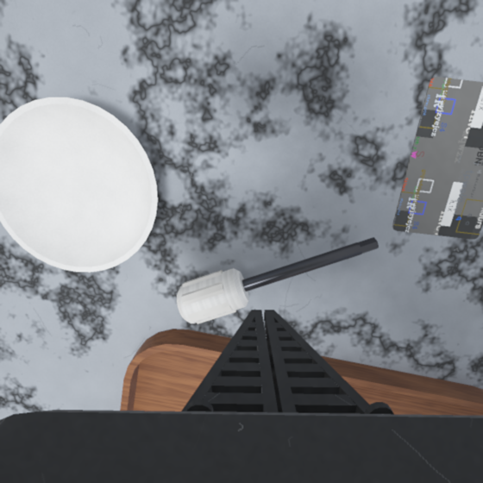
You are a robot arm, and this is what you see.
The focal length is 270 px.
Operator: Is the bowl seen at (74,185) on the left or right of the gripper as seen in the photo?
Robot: left
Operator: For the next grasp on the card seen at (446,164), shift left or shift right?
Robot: right
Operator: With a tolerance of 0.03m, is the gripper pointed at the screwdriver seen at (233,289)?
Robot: yes
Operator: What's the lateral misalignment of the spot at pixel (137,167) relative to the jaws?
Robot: left by 2.7in
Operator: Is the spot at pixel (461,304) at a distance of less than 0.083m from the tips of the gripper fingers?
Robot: no
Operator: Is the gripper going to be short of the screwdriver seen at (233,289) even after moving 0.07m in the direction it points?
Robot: no
